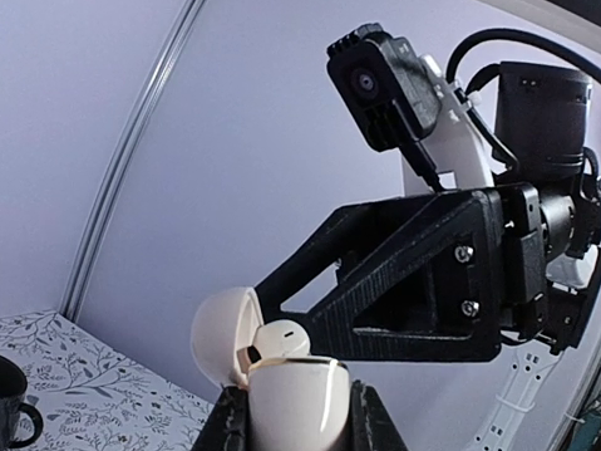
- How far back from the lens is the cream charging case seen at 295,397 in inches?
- The distance between the lens and the cream charging case seen at 295,397 is 3.1 inches.
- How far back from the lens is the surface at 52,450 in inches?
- The distance between the lens and the surface at 52,450 is 15.9 inches.
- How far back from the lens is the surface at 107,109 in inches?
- The distance between the lens and the surface at 107,109 is 28.4 inches.
